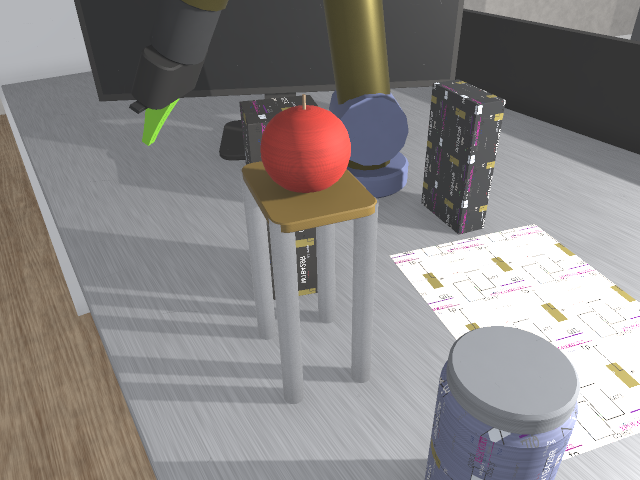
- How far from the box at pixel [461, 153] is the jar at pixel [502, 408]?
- 411 millimetres or so.
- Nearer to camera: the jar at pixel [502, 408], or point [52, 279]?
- The jar at pixel [502, 408] is closest.
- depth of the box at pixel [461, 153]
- Around 629 millimetres.
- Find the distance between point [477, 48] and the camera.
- Approximately 1086 millimetres.
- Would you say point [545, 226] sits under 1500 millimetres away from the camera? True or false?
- True
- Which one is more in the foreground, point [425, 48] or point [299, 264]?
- Closer: point [299, 264]
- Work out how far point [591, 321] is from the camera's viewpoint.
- 533 millimetres or so.
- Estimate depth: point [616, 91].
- The camera is 870 millimetres from point [616, 91].
